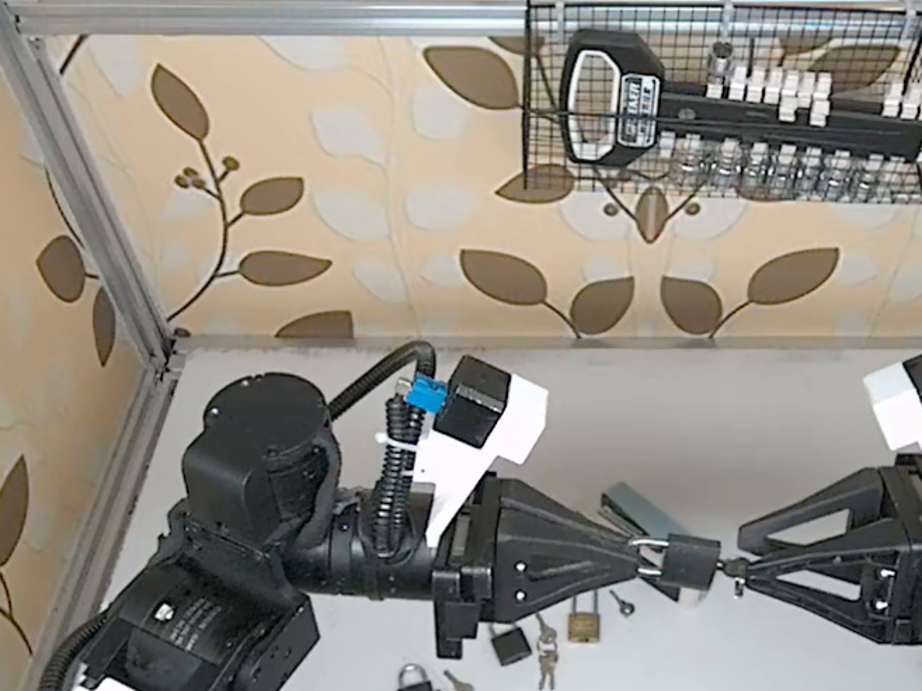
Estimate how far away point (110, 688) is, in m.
0.463
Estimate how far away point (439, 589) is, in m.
0.492
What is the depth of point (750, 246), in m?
1.153
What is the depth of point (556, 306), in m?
1.235
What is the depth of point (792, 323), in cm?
124.4
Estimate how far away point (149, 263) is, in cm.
118.8
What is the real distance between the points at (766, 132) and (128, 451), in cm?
80.7
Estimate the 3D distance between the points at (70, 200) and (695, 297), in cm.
69.1
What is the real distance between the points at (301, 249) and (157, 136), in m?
0.189
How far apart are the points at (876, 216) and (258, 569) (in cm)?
85.7
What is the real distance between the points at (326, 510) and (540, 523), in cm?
10.8
